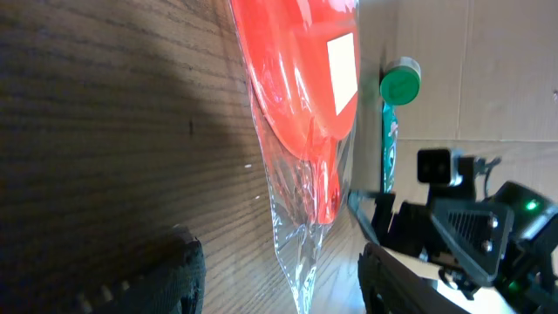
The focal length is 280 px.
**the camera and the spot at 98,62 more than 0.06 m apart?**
Yes

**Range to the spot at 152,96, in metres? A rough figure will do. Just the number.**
0.10

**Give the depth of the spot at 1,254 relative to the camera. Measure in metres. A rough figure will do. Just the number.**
0.06

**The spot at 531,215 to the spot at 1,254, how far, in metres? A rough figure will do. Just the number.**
0.40

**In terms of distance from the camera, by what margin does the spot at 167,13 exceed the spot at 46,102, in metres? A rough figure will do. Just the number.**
0.03

